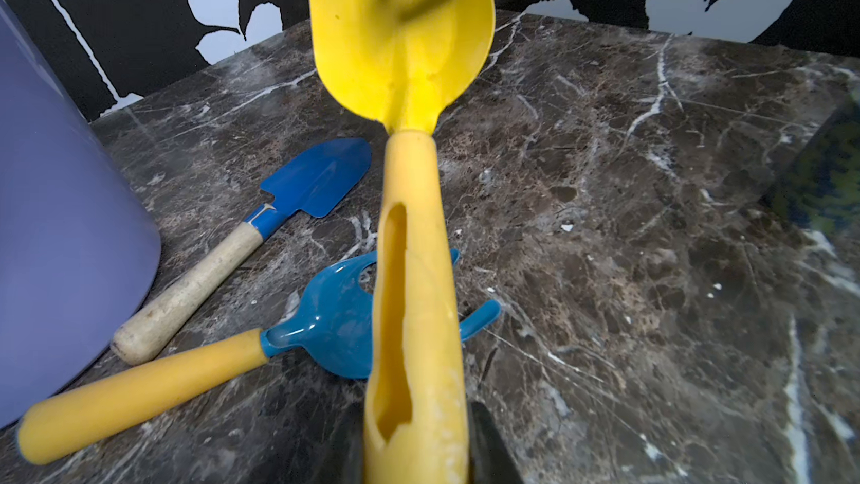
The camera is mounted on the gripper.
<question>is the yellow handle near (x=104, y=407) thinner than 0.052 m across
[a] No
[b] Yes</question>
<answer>b</answer>
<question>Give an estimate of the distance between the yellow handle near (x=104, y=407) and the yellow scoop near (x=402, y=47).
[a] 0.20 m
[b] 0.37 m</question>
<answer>a</answer>
